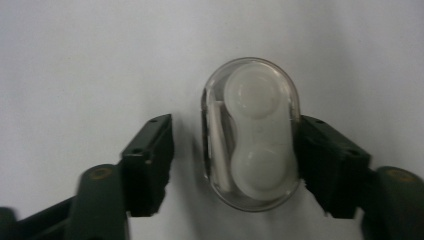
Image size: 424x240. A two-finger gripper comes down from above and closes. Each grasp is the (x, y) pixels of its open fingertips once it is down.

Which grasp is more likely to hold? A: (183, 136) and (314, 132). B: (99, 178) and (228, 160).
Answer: A

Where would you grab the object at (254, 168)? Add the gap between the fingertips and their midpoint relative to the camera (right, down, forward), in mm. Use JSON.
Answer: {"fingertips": [[180, 138], [316, 128]], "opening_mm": 65, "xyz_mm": [18, 7, 104]}

